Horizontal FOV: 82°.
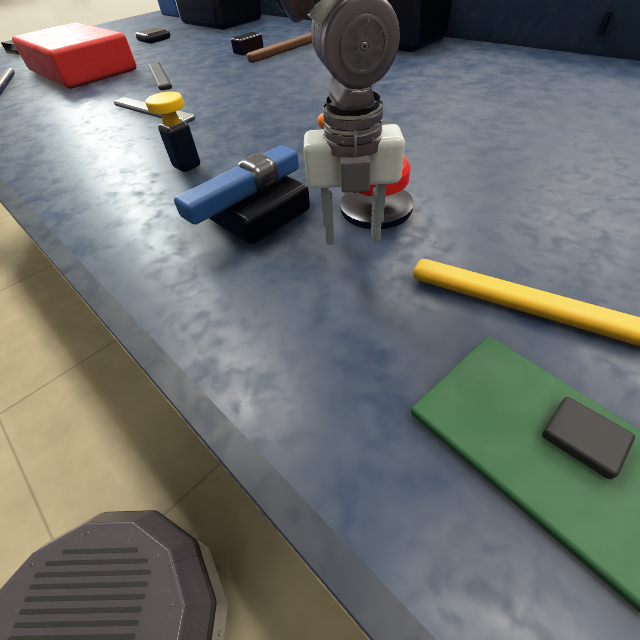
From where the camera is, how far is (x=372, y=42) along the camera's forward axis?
0.317m

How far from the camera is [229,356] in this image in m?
0.444

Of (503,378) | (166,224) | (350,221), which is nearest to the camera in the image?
(503,378)

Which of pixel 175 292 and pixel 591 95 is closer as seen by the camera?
pixel 175 292

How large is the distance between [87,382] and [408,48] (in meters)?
1.717

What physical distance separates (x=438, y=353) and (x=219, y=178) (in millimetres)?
413

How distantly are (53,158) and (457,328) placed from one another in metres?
0.986

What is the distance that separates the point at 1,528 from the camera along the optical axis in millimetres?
1139

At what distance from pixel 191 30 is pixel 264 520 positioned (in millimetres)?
2113

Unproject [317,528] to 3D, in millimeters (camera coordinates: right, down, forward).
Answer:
(-2, 181, 316)

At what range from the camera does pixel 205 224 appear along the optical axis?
637 mm

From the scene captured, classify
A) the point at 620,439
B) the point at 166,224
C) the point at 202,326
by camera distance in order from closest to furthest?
the point at 620,439 → the point at 202,326 → the point at 166,224

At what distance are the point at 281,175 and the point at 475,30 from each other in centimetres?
116.6

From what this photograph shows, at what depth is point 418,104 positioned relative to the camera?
929 millimetres

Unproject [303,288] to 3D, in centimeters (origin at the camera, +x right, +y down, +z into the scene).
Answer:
(-2.3, -4.4, 51.4)

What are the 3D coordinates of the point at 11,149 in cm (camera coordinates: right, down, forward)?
(-77.8, -43.0, 91.8)

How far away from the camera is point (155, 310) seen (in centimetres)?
50.5

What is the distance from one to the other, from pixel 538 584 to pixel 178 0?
7.878 feet

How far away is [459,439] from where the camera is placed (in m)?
0.344

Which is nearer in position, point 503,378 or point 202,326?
point 503,378

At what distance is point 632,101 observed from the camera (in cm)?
85.2

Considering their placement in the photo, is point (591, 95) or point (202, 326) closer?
point (202, 326)

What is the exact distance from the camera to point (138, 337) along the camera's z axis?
0.475m
